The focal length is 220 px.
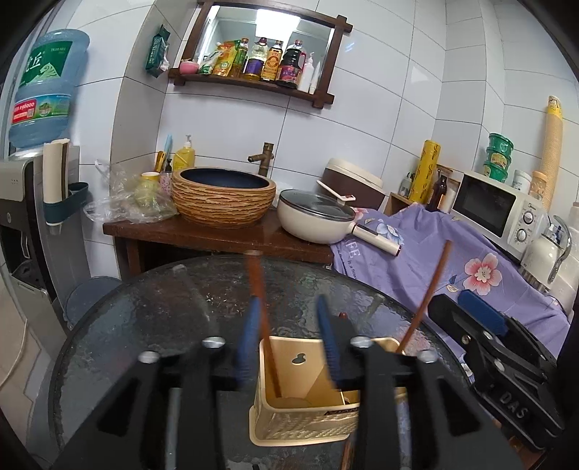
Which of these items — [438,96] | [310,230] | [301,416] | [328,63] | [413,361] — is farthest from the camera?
[438,96]

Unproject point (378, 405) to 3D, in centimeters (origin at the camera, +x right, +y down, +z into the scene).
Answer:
(2.5, 4.5, 4.6)

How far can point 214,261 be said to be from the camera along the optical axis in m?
0.540

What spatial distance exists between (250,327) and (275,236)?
2.173ft

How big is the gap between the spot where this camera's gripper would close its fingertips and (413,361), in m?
0.082

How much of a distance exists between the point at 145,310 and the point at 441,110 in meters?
1.647

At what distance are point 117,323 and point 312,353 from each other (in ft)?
1.102

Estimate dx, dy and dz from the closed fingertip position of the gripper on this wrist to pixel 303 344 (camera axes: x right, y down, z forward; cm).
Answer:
(1.3, 5.7, 5.7)

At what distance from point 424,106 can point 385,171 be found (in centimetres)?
52.3

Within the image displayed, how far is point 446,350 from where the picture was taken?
1.281ft

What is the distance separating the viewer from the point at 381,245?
0.703 metres

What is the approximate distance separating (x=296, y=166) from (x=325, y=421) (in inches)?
40.97

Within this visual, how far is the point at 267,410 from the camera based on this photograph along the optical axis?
0.122 meters

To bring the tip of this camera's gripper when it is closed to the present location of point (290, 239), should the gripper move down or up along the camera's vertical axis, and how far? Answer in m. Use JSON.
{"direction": "up", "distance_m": 0.048}

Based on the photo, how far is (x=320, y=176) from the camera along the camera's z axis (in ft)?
3.560

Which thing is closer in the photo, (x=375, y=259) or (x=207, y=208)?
(x=207, y=208)

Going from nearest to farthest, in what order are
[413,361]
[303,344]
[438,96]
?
[413,361]
[303,344]
[438,96]

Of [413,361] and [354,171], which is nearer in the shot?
[413,361]

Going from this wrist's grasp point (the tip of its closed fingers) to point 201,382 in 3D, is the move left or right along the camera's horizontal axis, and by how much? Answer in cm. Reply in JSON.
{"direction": "left", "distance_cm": 2.8}

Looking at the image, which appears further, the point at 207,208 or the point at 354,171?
the point at 354,171

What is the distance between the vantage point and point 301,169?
105.0 centimetres

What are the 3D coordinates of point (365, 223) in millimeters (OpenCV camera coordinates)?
(283, -75, 787)

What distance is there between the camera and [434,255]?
756mm

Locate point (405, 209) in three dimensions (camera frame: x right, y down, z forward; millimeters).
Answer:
(586, -171, 1002)

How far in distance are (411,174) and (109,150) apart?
143.1 centimetres

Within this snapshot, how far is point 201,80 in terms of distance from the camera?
0.733 meters

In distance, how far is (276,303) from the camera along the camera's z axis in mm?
457
